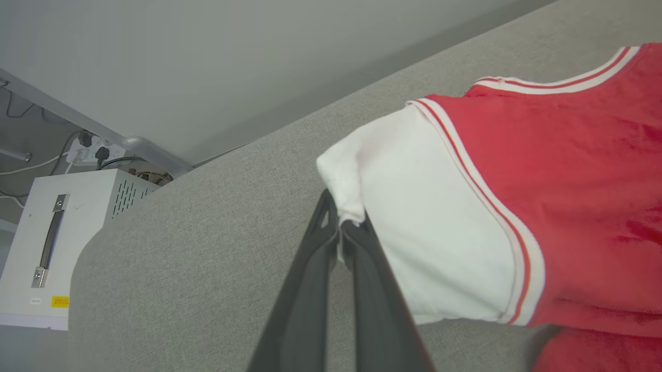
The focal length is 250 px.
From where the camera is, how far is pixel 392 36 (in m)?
0.445

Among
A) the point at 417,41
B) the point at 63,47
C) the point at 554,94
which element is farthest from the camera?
the point at 417,41

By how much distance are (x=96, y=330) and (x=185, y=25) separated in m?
0.354

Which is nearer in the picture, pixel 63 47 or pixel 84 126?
pixel 63 47

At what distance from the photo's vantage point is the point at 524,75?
0.241m

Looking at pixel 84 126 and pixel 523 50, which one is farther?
pixel 84 126

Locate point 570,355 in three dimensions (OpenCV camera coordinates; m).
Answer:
(0.162, 0.121, 0.159)

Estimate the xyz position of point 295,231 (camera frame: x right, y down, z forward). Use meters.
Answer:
(-0.031, 0.047, 0.221)

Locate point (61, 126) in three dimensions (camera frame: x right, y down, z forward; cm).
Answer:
(-88.4, -16.6, 78.3)

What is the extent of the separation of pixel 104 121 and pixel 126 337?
335mm

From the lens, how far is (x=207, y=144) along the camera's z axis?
1.744ft

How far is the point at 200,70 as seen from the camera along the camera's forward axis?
37.3cm

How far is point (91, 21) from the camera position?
0.265m

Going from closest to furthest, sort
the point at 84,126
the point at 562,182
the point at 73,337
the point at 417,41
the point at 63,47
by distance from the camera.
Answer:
the point at 562,182
the point at 73,337
the point at 63,47
the point at 84,126
the point at 417,41

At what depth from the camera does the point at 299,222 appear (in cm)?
22.4

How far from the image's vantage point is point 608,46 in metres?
0.240

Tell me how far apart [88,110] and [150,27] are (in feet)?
0.571

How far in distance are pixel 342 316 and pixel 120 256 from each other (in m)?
0.236

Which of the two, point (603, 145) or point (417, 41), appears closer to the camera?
point (603, 145)

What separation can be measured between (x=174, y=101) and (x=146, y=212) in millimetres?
215

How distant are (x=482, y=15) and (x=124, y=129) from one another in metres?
0.679

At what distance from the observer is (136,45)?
30.8 cm

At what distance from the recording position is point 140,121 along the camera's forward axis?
0.414 m
